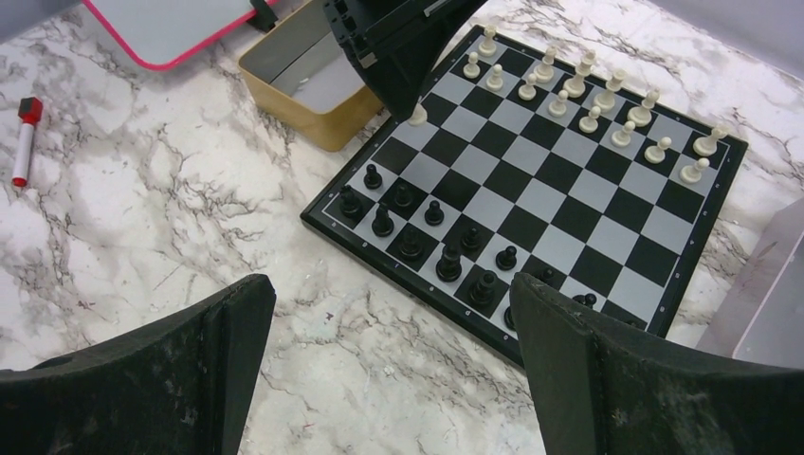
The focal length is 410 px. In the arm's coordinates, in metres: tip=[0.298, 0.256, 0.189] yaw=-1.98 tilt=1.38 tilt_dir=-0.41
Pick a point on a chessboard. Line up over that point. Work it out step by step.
Chessboard: at (562, 190)
Spot straight below the gripper: (401, 370)
Error right in the picture ≈ 0.136 m
Error up in the picture ≈ 0.140 m
Picture right, in the arm's axes = (cos(yaw), sin(yaw)) = (cos(-1.98), sin(-1.98)) = (-0.398, -0.917)
Picture up, in the arm's axes = (-sin(yaw), cos(yaw)) = (0.917, -0.398)
Move = error right × picture right + error up × picture up = 0.136 × (-0.398, -0.917) + 0.140 × (0.917, -0.398) = (0.074, -0.180) m
Target = tip + move = (0.298, 0.256) + (0.074, -0.180) = (0.372, 0.076) m
Distance to move = √(0.074² + (-0.180)²) = 0.195 m
Lined up to begin with (within 0.02 m)? 0.195 ≥ 0.02, so no
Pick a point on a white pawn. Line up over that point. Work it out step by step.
White pawn: at (654, 152)
Spot straight below the gripper: (401, 370)
Error right in the picture ≈ 0.219 m
Error up in the picture ≈ 0.172 m
Picture right, in the arm's axes = (cos(yaw), sin(yaw)) = (cos(-1.98), sin(-1.98)) = (-0.398, -0.917)
Picture up, in the arm's axes = (-sin(yaw), cos(yaw)) = (0.917, -0.398)
Move = error right × picture right + error up × picture up = 0.219 × (-0.398, -0.917) + 0.172 × (0.917, -0.398) = (0.071, -0.269) m
Target = tip + move = (0.298, 0.256) + (0.071, -0.269) = (0.369, -0.013) m
Distance to move = √(0.071² + (-0.269)²) = 0.278 m
Lined up to begin with (within 0.02 m)? 0.278 ≥ 0.02, so no
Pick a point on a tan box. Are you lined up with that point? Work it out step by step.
Tan box: at (308, 89)
Spot straight below the gripper: (401, 370)
Error right in the picture ≈ -0.096 m
Error up in the picture ≈ 0.276 m
Picture right, in the arm's axes = (cos(yaw), sin(yaw)) = (cos(-1.98), sin(-1.98)) = (-0.398, -0.917)
Picture up, in the arm's axes = (-sin(yaw), cos(yaw)) = (0.917, -0.398)
Move = error right × picture right + error up × picture up = -0.096 × (-0.398, -0.917) + 0.276 × (0.917, -0.398) = (0.291, -0.022) m
Target = tip + move = (0.298, 0.256) + (0.291, -0.022) = (0.589, 0.234) m
Distance to move = √(0.291² + (-0.022)²) = 0.292 m
Lined up (within 0.02 m)? 0.292 ≥ 0.02, so no
